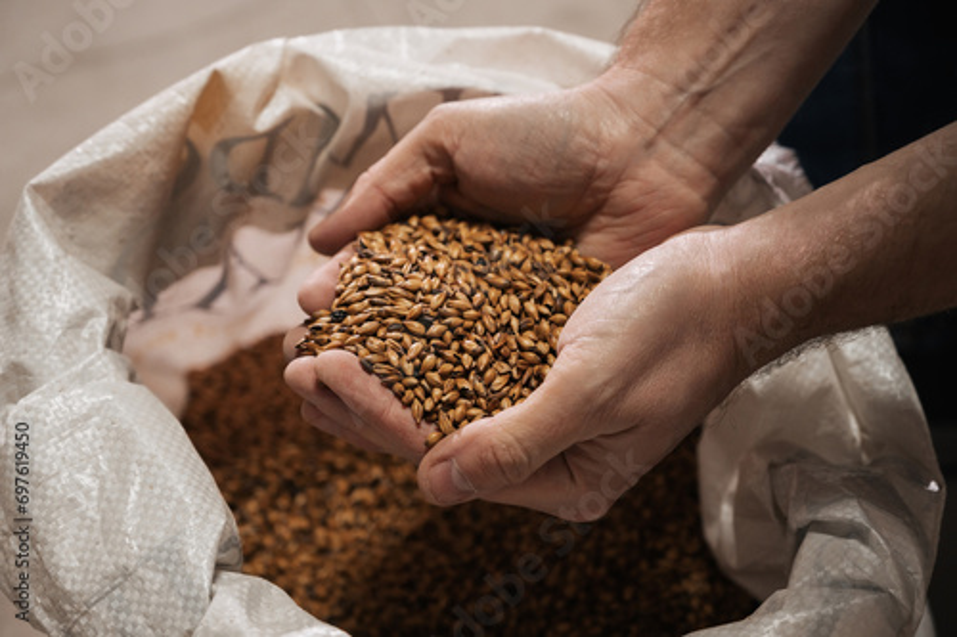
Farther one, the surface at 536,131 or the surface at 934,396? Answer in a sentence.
As for the surface at 536,131 and the surface at 934,396, the farther away is the surface at 934,396.
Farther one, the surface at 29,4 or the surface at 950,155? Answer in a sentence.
As for the surface at 29,4 and the surface at 950,155, the farther away is the surface at 29,4.
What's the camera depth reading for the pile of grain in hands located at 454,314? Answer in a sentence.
From the viewpoint of this photo, the pile of grain in hands located at 454,314 is 59.5 cm away.
